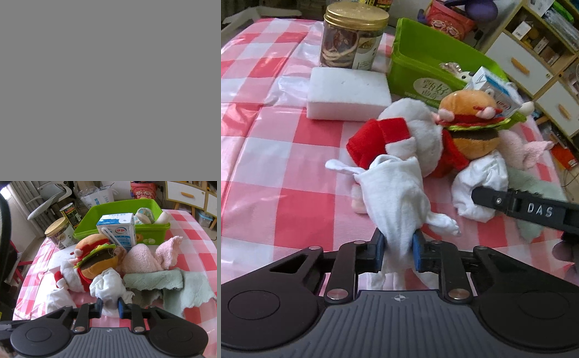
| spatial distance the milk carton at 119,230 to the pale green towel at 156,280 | 102 mm |
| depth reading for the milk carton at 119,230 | 160 mm |
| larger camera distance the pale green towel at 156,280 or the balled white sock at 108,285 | The pale green towel |
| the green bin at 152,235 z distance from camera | 207 mm |
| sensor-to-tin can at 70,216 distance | 281 mm |
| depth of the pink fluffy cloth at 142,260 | 147 mm |
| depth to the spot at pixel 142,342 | 43 mm |
